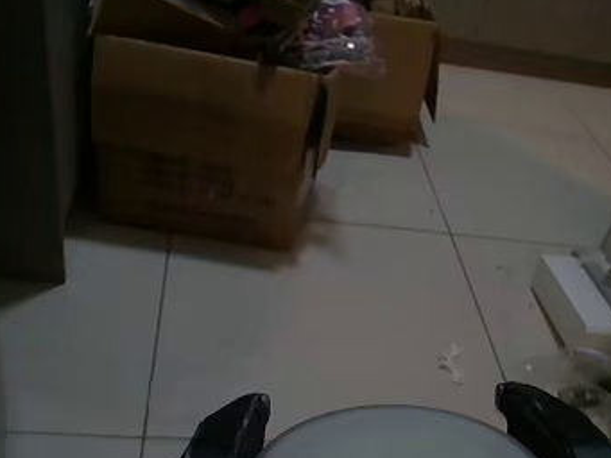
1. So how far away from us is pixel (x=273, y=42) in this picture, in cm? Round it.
124 cm
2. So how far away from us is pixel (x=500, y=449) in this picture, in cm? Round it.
8 cm
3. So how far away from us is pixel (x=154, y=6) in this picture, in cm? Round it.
119 cm
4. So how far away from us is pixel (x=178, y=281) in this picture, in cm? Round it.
127 cm
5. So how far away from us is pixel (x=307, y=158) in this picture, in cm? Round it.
129 cm
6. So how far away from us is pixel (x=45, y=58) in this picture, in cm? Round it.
100 cm
